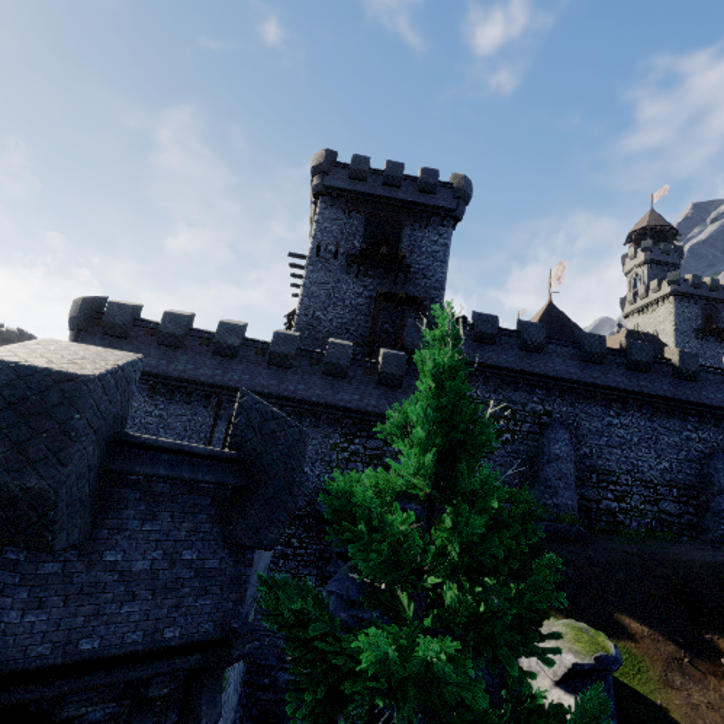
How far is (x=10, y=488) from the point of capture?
4.38 meters

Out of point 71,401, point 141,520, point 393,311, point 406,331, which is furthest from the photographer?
point 393,311

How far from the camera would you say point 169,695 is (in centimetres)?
657

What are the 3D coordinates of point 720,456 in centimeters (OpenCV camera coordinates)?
(2175, 570, 2991)

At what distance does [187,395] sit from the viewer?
24.4 metres

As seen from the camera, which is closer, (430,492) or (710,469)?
(430,492)

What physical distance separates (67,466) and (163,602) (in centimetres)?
264

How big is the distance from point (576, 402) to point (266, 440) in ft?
89.7

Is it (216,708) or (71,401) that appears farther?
(216,708)

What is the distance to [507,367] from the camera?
29389mm

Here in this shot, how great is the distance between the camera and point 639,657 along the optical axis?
601 inches

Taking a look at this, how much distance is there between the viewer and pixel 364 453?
2498cm

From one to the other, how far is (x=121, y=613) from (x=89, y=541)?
1034 millimetres

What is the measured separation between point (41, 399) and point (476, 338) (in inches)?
1057

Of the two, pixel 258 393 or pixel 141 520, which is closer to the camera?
pixel 141 520

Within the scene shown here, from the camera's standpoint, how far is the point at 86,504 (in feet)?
16.6

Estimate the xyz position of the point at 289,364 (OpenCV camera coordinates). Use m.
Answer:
(-3.94, 0.13, 24.70)

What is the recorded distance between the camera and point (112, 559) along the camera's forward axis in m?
5.54

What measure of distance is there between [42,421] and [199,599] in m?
3.47

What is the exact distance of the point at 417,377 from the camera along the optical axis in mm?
25736

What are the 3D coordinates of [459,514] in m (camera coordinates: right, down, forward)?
(1.32, 2.10, 6.57)

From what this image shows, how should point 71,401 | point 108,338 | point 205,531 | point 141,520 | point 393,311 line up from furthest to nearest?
point 393,311
point 108,338
point 205,531
point 141,520
point 71,401

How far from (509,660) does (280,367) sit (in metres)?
20.3
